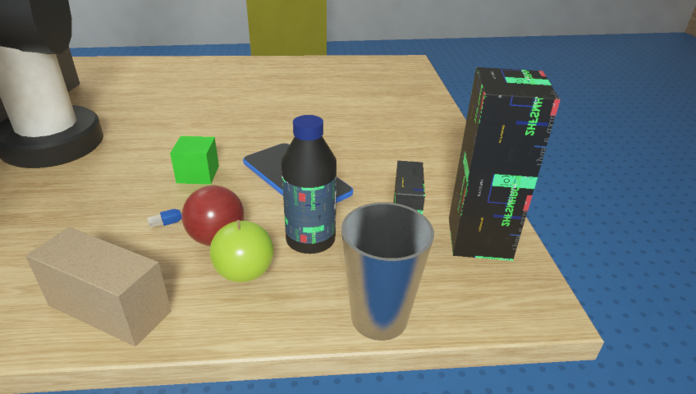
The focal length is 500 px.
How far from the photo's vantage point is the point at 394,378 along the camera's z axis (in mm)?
1158

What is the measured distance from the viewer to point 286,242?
56.0 cm

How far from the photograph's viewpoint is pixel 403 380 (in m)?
1.16

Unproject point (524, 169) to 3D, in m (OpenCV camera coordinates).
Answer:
(0.170, -0.027, 0.479)

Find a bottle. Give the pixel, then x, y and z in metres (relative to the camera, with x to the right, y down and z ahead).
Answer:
[309, 188], at (-0.038, -0.009, 0.497)

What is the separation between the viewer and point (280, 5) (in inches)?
75.60

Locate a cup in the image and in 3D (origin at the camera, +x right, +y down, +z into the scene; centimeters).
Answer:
[384,278], at (2.9, 6.5, 39.5)

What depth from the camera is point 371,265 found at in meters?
0.39

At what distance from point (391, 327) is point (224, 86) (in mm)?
633

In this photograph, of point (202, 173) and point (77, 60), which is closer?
point (202, 173)

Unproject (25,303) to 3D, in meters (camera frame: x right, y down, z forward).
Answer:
(-0.310, 0.102, 0.478)

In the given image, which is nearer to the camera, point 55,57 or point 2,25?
point 2,25

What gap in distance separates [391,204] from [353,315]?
4.24 inches

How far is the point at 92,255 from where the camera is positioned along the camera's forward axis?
44.0 cm

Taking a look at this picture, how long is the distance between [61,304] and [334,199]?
27.8 centimetres

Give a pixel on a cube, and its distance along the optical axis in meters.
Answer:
(194, 160), 0.632 meters

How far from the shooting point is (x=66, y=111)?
2.253ft

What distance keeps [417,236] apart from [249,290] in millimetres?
181

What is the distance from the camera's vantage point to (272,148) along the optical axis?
0.72 meters

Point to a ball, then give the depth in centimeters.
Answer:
(210, 212), 51.2 centimeters
